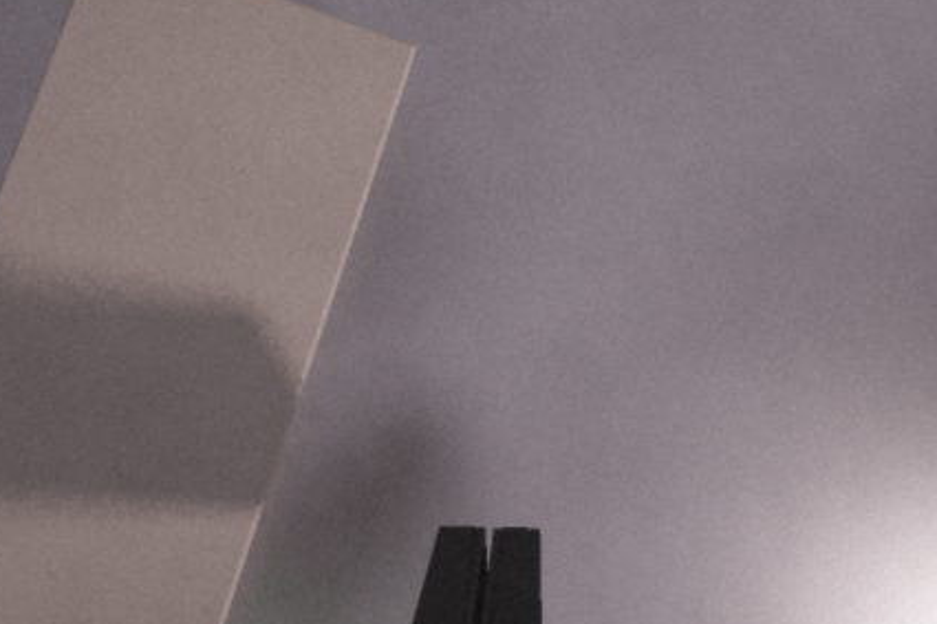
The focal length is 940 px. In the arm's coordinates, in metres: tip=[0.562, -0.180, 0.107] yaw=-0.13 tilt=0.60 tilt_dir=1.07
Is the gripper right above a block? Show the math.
Block: at (128, 345)
Going straight down, the gripper lands at: (452, 486)
Error right in the image ≈ -0.043 m
Error up in the image ≈ 0.025 m
Image right, in the arm's axes = (cos(yaw), sin(yaw)) = (cos(-0.13), sin(-0.13)) = (0.992, -0.130)
Image up, in the arm's axes = (-sin(yaw), cos(yaw)) = (0.130, 0.992)
Move = error right * image right + error up * image up = -0.043 * (0.992, -0.130) + 0.025 * (0.130, 0.992) = (-0.039, 0.030) m
Goal = tip + move = (0.562, -0.180) + (-0.039, 0.030) = (0.523, -0.150) m
Length of the move = sqrt((-0.039)^2 + 0.030^2) = 0.049 m
Lined up (within 0.02 m)? 0.049 >= 0.02, so no
